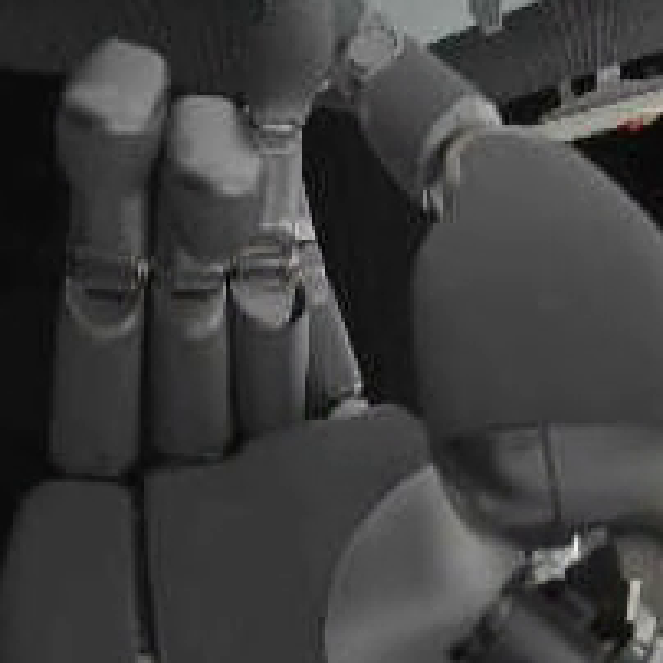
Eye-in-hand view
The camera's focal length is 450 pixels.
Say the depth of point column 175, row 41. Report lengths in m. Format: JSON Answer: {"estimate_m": 0.211}
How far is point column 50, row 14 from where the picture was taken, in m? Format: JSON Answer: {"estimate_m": 0.152}
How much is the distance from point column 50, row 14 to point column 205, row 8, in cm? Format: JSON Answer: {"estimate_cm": 7.5}
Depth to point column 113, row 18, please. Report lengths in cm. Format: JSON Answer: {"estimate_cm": 17.1}
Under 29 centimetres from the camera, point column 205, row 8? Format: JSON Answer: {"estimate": true}
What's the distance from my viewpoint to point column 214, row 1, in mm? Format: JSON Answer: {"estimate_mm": 180}
